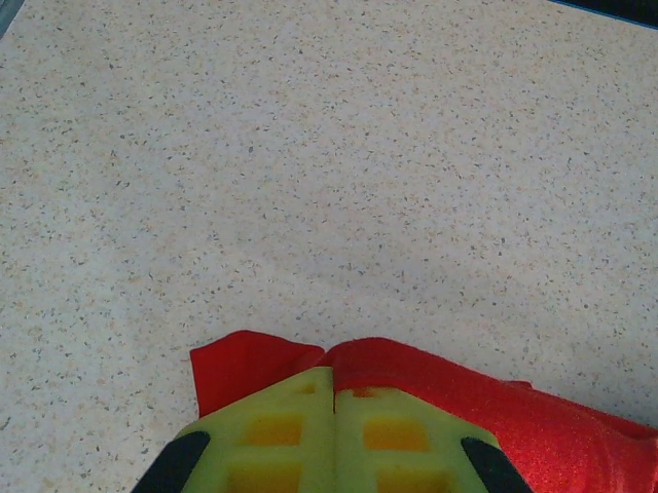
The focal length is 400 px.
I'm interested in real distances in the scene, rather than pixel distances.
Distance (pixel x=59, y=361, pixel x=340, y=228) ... 20.9 centimetres.
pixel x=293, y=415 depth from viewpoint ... 7.1 centimetres.
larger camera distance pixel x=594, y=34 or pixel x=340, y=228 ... Pixel x=594, y=34.
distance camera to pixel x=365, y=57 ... 35.2 centimetres.
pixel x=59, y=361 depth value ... 25.7 centimetres.
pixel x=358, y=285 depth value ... 29.2 centimetres.
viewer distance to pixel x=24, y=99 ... 30.8 centimetres.
